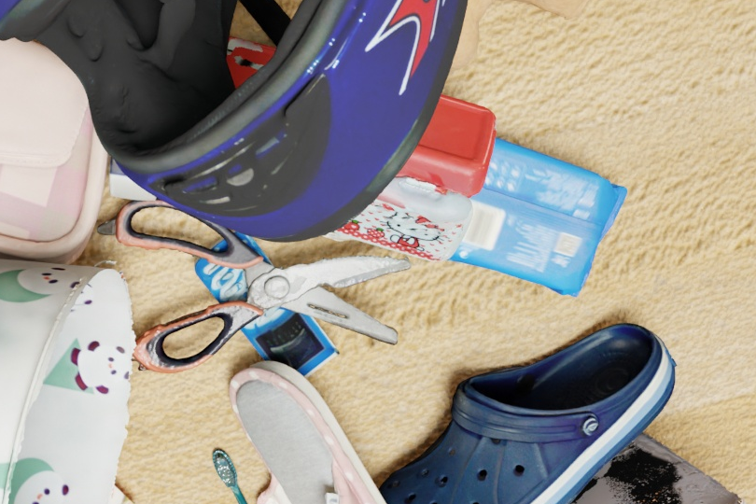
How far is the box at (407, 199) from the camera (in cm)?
58.0
